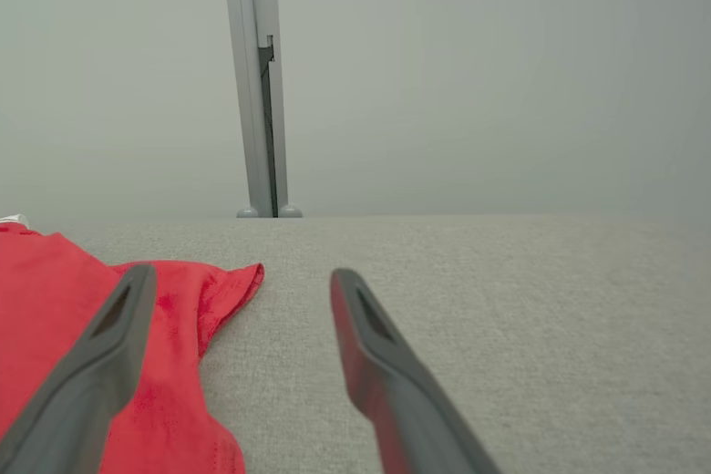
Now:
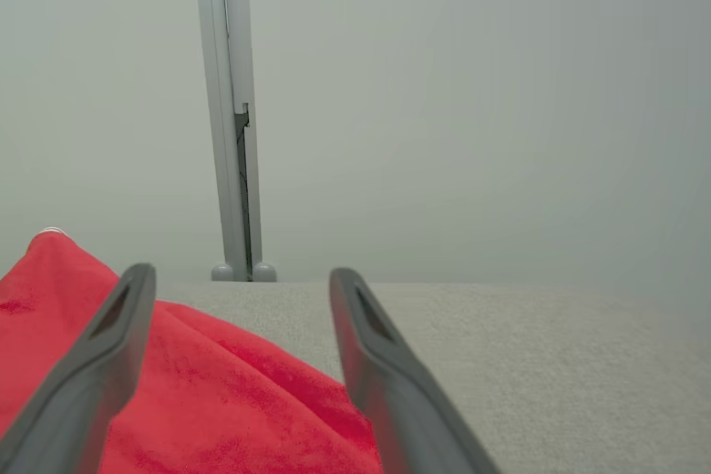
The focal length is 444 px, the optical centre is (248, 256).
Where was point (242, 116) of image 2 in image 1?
[266, 50]
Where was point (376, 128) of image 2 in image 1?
[407, 58]
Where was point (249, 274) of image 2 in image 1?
[274, 214]
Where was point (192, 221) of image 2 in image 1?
[216, 165]
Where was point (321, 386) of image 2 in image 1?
hidden
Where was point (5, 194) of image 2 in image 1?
[27, 142]
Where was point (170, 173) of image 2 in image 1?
[191, 114]
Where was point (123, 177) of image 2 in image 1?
[144, 120]
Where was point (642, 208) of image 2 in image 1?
[689, 139]
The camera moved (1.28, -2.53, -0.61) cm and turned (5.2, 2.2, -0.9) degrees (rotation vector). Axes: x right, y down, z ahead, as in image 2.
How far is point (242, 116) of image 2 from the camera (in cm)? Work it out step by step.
Same point in image 1: (266, 50)
Lens distortion: small
Without the rotation = (266, 50) rotated by (-5.2, -2.2, 0.9) degrees = (251, 97)
Parallax in y = 97 - 116 = -19 px
Pixels from centre = 97 - 256 = -159 px
Depth = (focal length * move down - pixels from centre * move ahead) / parallax = (444 * (-2.53) - (-159) * (-0.61)) / (-19) = (-1123.32 - 96.99) / (-19) = -1220.31 / (-19) = 64.2 cm
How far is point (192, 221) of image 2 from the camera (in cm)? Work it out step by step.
Same point in image 1: (216, 165)
Lens distortion: small
Without the rotation = (216, 165) rotated by (-5.2, -2.2, 0.9) degrees = (200, 205)
Parallax in y = 205 - 221 = -16 px
Pixels from centre = 205 - 256 = -51 px
Depth = (focal length * move down - pixels from centre * move ahead) / parallax = (444 * (-2.53) - (-51) * (-0.61)) / (-16) = (-1123.32 - 31.11) / (-16) = -1154.43 / (-16) = 72.2 cm
